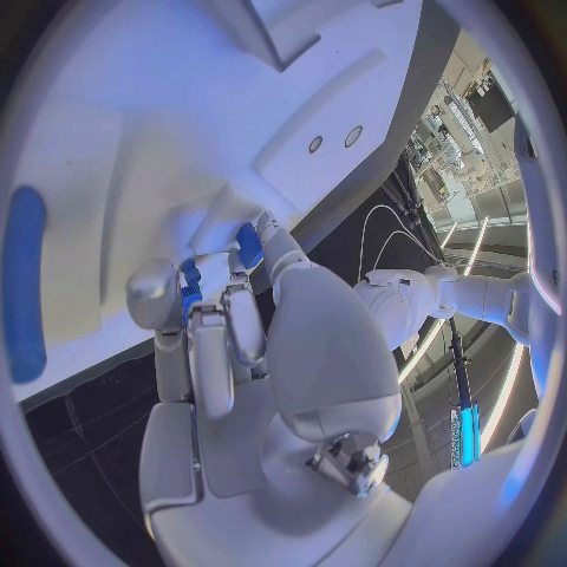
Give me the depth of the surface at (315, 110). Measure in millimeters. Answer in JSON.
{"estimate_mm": 71}
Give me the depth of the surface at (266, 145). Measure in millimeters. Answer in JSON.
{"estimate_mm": 83}
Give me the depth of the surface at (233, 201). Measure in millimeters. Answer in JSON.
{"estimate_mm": 100}
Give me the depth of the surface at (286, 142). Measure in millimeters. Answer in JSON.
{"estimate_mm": 82}
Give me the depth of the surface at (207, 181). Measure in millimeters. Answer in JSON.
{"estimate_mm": 77}
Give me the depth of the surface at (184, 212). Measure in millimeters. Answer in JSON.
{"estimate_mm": 82}
